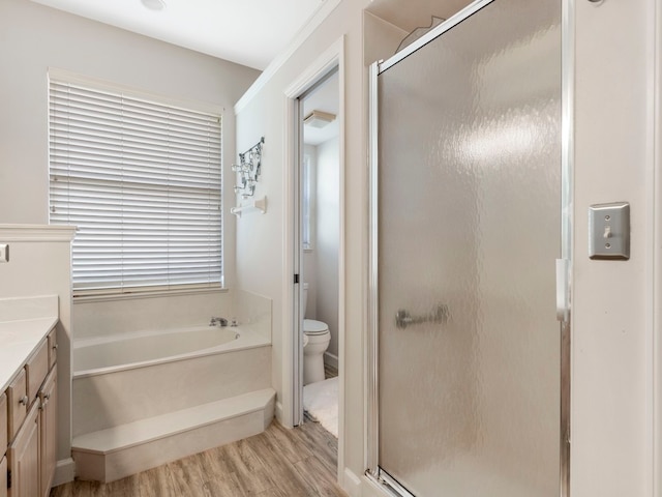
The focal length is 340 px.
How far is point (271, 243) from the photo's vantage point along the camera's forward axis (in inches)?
99.1

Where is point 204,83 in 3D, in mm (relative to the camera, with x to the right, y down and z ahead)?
(-1125, -1464, 3025)

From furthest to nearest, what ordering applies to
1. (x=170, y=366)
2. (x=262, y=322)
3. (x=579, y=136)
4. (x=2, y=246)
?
(x=262, y=322), (x=170, y=366), (x=2, y=246), (x=579, y=136)

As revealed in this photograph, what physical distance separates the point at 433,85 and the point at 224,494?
6.86 feet

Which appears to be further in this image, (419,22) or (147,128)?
(147,128)

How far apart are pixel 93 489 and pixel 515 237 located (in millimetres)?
2287

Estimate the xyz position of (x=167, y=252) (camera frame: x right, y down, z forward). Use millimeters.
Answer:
(-1434, 32, 2982)

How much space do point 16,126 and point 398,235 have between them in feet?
8.93

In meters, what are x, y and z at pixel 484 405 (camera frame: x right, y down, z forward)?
(0.49, 0.50, 1.08)

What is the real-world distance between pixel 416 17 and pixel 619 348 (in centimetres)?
158

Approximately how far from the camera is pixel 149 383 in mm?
2135

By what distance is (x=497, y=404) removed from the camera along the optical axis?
1042 mm

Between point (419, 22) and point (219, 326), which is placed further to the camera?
point (219, 326)

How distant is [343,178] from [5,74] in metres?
2.49

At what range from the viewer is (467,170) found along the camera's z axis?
3.71 ft

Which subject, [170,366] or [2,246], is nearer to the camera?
[2,246]

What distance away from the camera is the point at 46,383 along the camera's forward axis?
58.6 inches

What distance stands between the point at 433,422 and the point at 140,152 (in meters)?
2.92

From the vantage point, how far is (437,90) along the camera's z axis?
1.25 meters

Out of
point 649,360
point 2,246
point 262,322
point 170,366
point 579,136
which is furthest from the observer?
point 262,322

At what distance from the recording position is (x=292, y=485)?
177 centimetres

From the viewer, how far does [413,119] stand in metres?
1.36

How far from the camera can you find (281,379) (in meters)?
2.36
